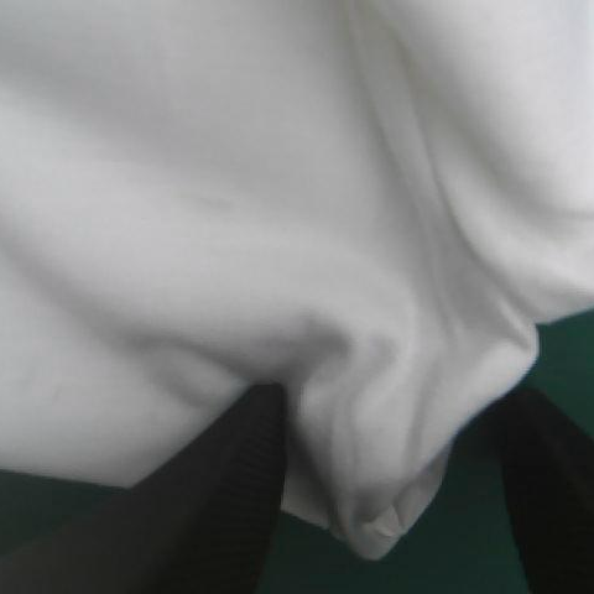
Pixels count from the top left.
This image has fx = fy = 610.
Q1. Can you tell me how I should move the hand, sideways, vertically and forward or back, to get to the cloth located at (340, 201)?
Options: left 0.01 metres; up 0.05 metres; back 0.00 metres | left 0.01 metres; down 0.05 metres; back 0.00 metres
A1. left 0.01 metres; up 0.05 metres; back 0.00 metres

